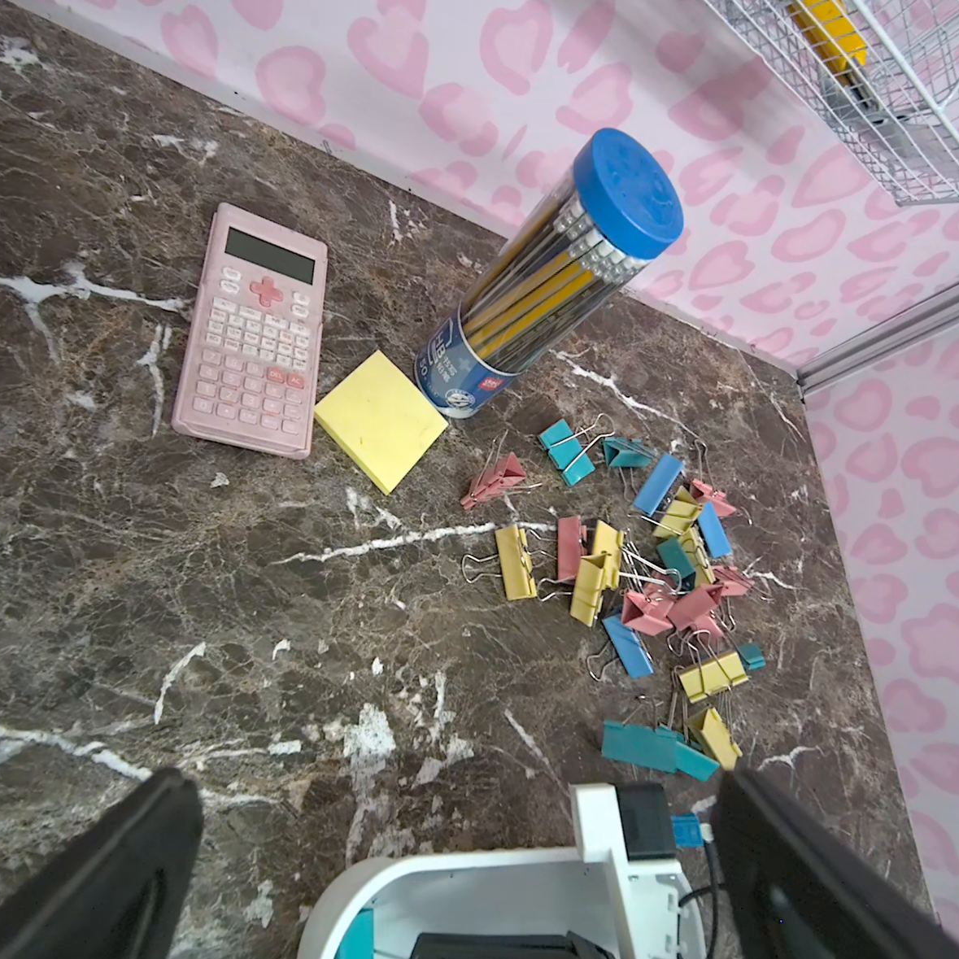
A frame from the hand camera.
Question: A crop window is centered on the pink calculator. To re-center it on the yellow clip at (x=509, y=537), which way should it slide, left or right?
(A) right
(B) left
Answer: A

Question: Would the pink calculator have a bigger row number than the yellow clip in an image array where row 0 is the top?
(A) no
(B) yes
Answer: A

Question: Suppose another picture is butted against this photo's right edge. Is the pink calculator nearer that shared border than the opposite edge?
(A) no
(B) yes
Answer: A

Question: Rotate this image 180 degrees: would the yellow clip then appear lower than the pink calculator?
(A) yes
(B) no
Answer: B

